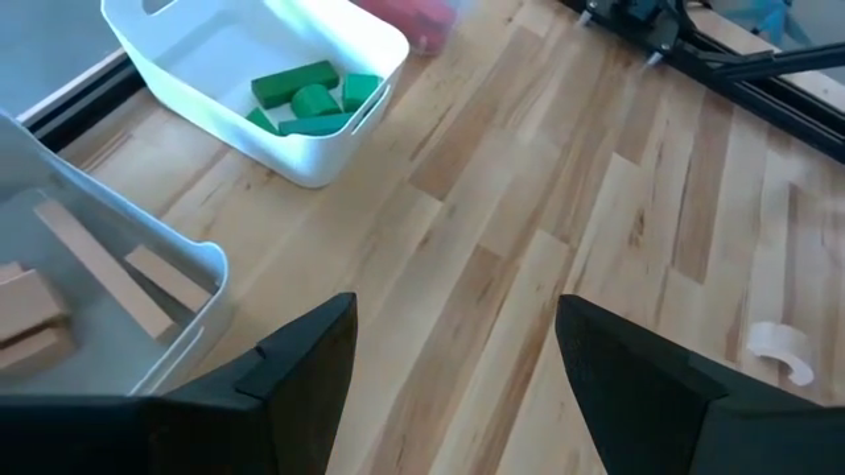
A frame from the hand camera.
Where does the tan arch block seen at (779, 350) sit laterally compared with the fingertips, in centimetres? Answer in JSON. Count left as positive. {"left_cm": -30.9}
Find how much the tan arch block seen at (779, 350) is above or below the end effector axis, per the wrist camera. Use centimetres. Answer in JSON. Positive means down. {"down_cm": 16.7}
